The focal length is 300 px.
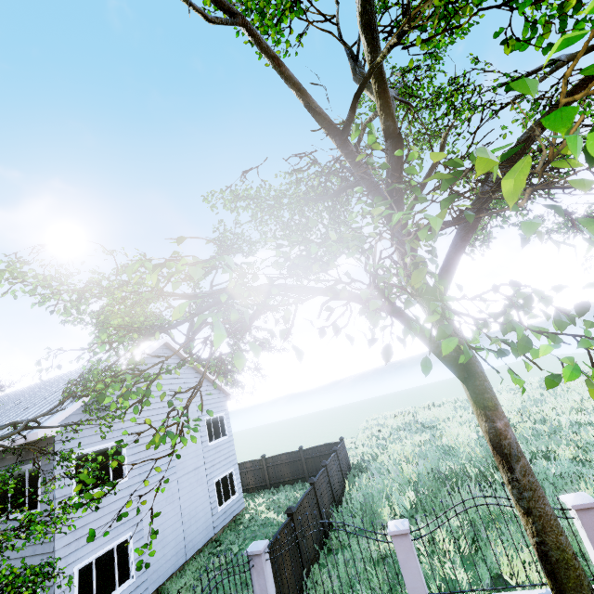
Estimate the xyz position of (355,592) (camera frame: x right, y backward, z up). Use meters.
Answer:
(1.57, -7.93, -7.90)

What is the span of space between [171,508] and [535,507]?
1259 cm

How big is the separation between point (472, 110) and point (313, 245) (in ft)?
29.9

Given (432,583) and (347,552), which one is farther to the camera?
(347,552)

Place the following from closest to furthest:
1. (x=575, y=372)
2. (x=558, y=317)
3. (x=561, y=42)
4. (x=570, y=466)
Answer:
(x=561, y=42)
(x=575, y=372)
(x=558, y=317)
(x=570, y=466)

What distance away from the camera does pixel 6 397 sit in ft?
50.8

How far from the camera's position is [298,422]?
201 ft

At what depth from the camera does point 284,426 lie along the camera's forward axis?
61312 millimetres

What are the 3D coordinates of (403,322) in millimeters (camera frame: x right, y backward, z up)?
(2173, -6074, -522)

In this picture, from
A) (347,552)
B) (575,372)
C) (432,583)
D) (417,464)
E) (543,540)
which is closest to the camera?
(575,372)

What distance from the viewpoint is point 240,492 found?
54.4 feet

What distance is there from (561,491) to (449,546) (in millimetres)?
4280

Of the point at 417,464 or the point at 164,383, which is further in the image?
the point at 417,464

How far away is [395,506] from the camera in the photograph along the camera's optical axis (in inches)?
479

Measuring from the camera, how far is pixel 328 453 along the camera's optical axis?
18562 millimetres

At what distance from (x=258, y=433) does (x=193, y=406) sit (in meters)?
50.4

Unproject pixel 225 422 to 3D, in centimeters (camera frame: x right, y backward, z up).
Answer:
(-421, -1738, -736)

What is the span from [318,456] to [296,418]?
59.0 meters

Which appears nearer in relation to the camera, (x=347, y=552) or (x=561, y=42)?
(x=561, y=42)

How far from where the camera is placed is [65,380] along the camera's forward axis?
46.4ft

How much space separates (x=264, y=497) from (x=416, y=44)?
67.9ft

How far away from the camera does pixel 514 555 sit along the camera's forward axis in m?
7.70

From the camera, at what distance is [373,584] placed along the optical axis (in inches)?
327
